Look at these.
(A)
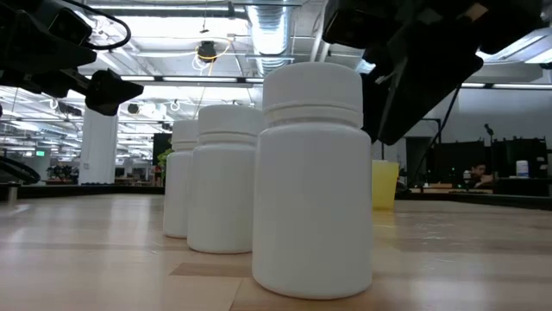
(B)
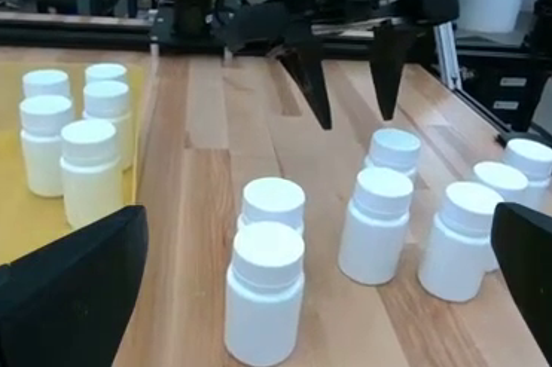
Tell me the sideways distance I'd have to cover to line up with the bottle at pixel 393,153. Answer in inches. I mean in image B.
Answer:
right by 2.7
